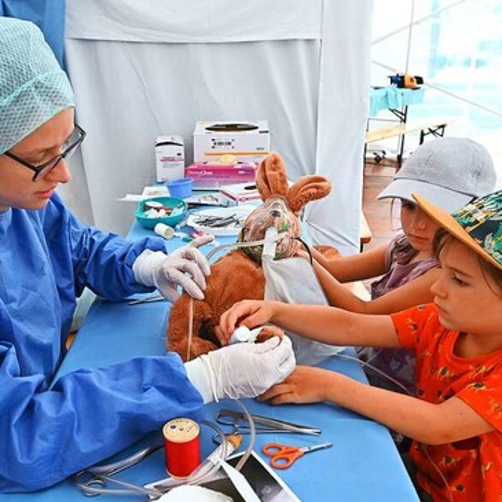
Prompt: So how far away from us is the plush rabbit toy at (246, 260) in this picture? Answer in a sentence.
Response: The z-distance from the camera to the plush rabbit toy at (246, 260) is 1321 millimeters.

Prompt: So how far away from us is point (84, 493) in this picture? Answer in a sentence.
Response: The z-distance from the camera to point (84, 493) is 964 millimeters.

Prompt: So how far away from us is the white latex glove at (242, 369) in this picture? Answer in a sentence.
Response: The z-distance from the camera to the white latex glove at (242, 369) is 1064 millimeters.

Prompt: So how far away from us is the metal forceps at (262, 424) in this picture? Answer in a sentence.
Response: The z-distance from the camera to the metal forceps at (262, 424) is 1065 millimeters.

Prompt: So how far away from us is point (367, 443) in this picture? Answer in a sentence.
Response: The z-distance from the camera to point (367, 443) is 1021 millimeters.

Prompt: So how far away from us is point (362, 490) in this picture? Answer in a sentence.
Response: The z-distance from the camera to point (362, 490) is 942 millimeters.

